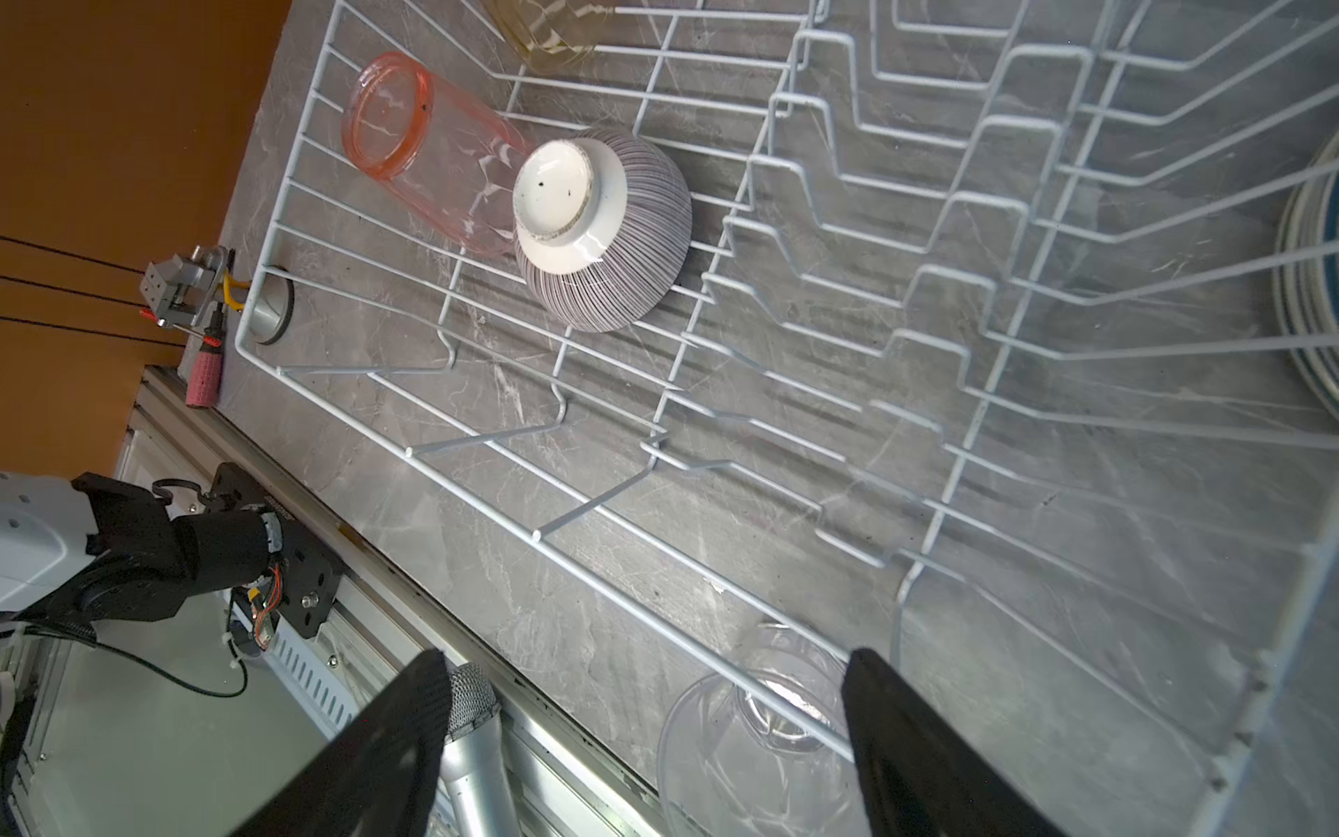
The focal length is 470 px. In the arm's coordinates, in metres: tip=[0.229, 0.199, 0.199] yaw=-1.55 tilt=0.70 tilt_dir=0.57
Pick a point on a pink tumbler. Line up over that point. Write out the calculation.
Pink tumbler: pixel (425, 137)
Spot straight below the gripper: (781, 535)
Gap right in the image ≈ -0.158 m
Gap up in the image ≈ 0.198 m
Image right, in the arm's axes = (cos(yaw), sin(yaw)) = (cos(-1.55), sin(-1.55)) = (0.021, -1.000)
Image up, in the arm's axes = (-sin(yaw), cos(yaw)) = (1.000, 0.021)
Move = gap right × image right + gap up × image up = -0.158 × (0.021, -1.000) + 0.198 × (1.000, 0.021) = (0.195, 0.162) m
Goal = tip + move = (0.229, 0.199) + (0.195, 0.162) = (0.424, 0.361) m
Length of the move = √(0.195² + 0.162²) = 0.254 m
Lined up before moving (within 0.02 m)? 0.254 ≥ 0.02, so no
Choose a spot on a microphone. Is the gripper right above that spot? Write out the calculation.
Microphone: pixel (471, 754)
Spot straight below the gripper: (781, 535)
Gap right in the image ≈ -0.187 m
Gap up in the image ≈ -0.128 m
Image right, in the arm's axes = (cos(yaw), sin(yaw)) = (cos(-1.55), sin(-1.55)) = (0.021, -1.000)
Image up, in the arm's axes = (-sin(yaw), cos(yaw)) = (1.000, 0.021)
Move = gap right × image right + gap up × image up = -0.187 × (0.021, -1.000) + (-0.128) × (1.000, 0.021) = (-0.132, 0.184) m
Goal = tip + move = (0.229, 0.199) + (-0.132, 0.184) = (0.097, 0.383) m
Length of the move = √((-0.132)² + 0.184²) = 0.226 m
Lined up (within 0.02 m)? 0.226 ≥ 0.02, so no
